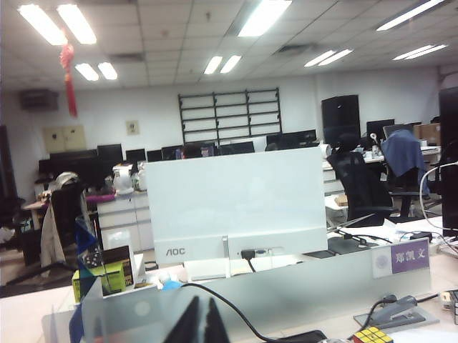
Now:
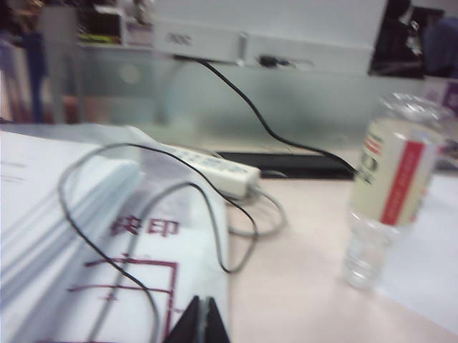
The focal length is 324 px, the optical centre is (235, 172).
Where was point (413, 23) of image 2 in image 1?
[371, 134]
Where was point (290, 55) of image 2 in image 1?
[265, 245]
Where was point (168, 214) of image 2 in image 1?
out of view
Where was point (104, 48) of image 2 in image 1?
[121, 294]
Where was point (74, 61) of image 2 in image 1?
[100, 315]
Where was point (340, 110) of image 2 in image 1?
[313, 288]
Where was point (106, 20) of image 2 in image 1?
[117, 252]
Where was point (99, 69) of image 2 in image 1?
[118, 312]
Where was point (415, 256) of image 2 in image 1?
out of view
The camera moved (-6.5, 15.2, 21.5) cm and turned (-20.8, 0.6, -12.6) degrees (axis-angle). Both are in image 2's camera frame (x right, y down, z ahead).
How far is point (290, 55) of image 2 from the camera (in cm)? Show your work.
In image 1: (265, 245)
Lens distortion: small
Without the rotation = (265, 245) rotated by (20.8, -0.6, 12.6) degrees = (258, 131)
Parallax in y = 131 − 55 = 76 px
Pixels from centre = 131 − 172 = -41 px
Depth = (focal length × move down − pixels from centre × move ahead) ÷ parallax = (324 × 15.2 − (-41) × 21.5) ÷ 76 = (4924.8 − (-881.5)) ÷ 76 = 5806.3 ÷ 76 = 76.4 cm
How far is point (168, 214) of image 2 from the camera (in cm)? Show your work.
In image 1: out of view, so can't triangulate
Estimated depth ≈ 38.9 cm
